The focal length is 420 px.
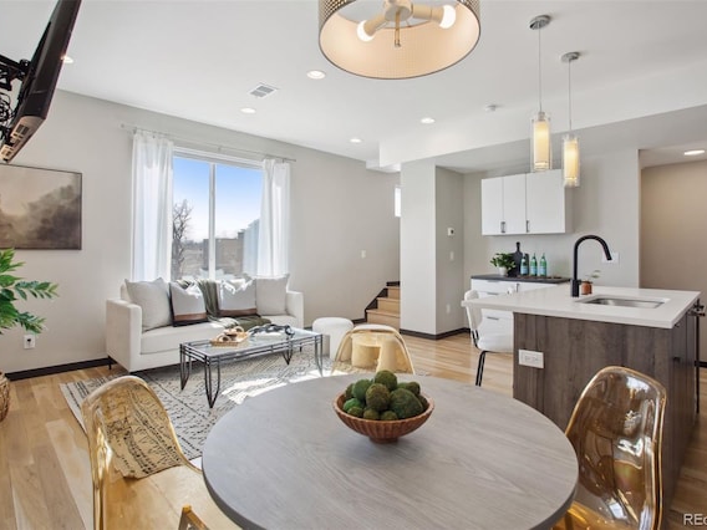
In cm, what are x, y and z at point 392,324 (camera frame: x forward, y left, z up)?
(637, -60, -90)

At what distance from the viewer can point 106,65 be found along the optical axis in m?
3.50

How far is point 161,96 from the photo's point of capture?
4185 millimetres

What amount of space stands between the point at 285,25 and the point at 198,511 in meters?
2.83

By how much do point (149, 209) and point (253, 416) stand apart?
4033 millimetres

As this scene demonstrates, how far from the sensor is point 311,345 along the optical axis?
5.08 m

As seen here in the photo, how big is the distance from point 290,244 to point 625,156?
14.0 ft

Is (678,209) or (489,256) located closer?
(678,209)

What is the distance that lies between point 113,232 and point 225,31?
2540 millimetres

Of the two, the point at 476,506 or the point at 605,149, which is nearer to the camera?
the point at 476,506

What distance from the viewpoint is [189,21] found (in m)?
2.83

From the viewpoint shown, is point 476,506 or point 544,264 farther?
point 544,264

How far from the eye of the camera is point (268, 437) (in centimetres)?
104

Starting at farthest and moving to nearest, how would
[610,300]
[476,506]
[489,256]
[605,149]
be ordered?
[489,256] > [605,149] > [610,300] > [476,506]

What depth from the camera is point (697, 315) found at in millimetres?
2593

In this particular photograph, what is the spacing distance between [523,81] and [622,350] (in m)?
2.69

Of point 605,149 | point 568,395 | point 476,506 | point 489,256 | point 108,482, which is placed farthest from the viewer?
point 489,256

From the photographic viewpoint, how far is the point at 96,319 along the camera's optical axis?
14.1ft

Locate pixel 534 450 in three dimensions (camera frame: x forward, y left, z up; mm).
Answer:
(955, -420, -431)

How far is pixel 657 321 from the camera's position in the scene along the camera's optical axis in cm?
167

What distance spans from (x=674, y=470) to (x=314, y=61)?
347cm

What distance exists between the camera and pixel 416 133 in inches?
204

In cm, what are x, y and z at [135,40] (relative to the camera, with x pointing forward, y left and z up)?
(308, 158, 163)
